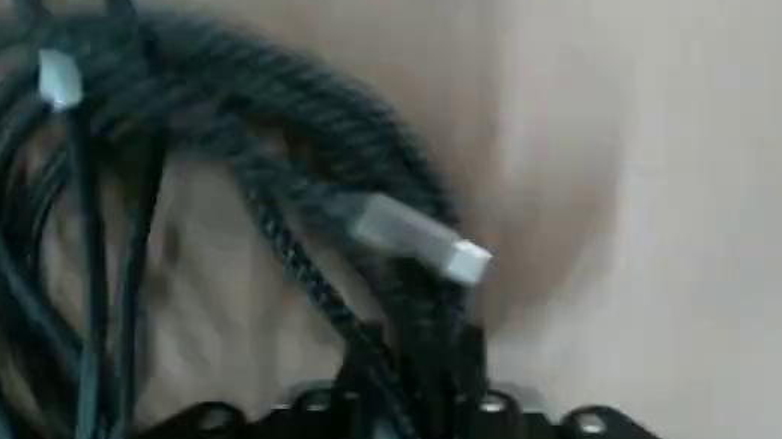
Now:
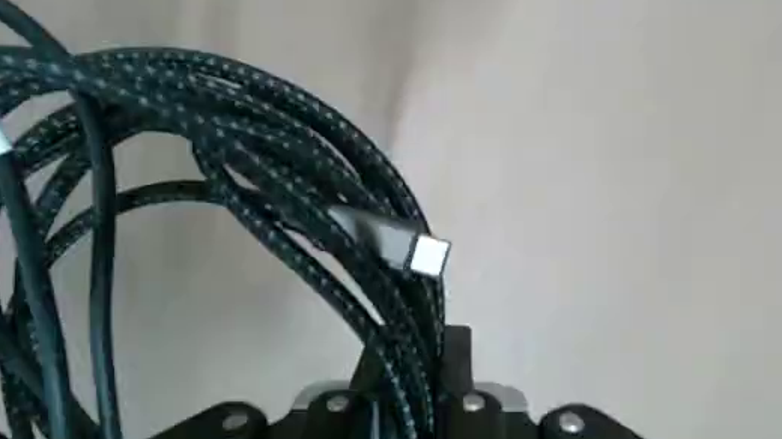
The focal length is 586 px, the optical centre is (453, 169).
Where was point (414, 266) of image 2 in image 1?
moved
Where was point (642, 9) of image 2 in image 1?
out of view
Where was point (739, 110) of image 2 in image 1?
out of view
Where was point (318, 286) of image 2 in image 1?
on the gripper
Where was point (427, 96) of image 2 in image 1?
out of view
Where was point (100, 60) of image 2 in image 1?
on the gripper
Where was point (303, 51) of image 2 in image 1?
[537, 56]
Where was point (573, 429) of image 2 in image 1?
on the gripper
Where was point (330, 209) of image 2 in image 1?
moved
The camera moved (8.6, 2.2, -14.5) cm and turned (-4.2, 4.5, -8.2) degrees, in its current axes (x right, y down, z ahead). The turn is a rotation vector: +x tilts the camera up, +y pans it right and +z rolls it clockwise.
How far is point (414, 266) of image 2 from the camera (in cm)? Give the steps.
Match in image 1: it moved, so can't triangulate
Depth ≈ 11.5 cm
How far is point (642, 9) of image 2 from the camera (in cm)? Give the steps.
Match in image 1: out of view, so can't triangulate
Depth ≈ 28.1 cm
